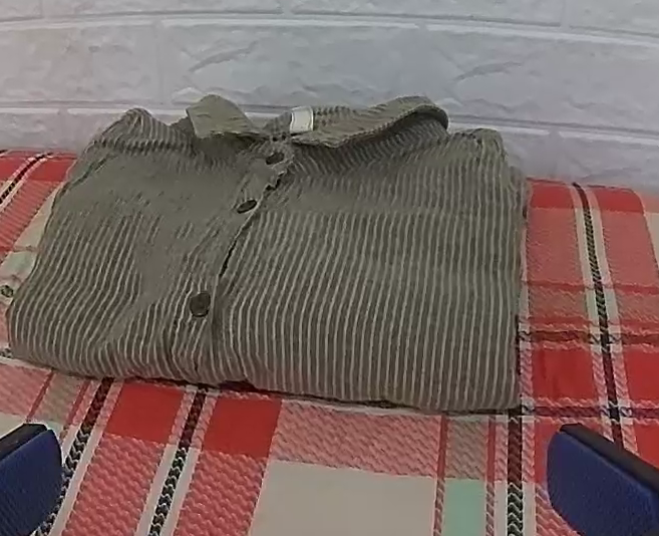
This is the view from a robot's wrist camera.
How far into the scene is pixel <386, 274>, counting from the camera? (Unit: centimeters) 35.8
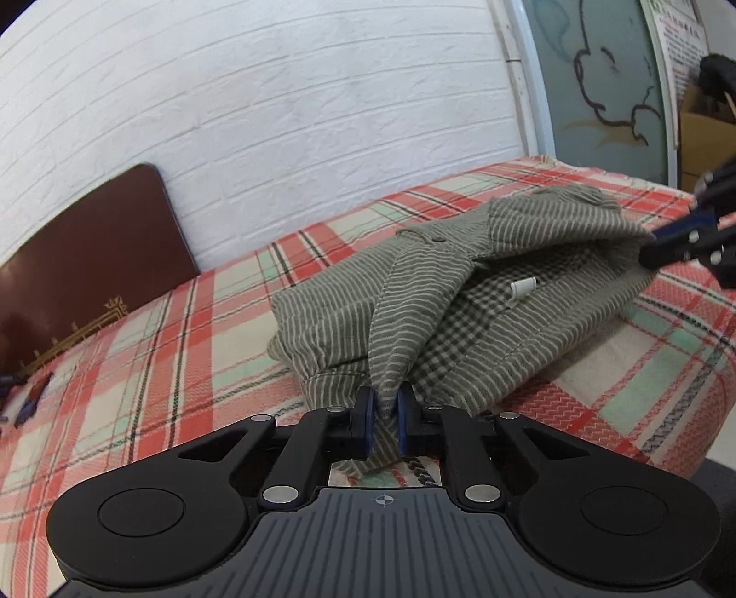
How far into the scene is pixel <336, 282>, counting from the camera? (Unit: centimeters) 25.0
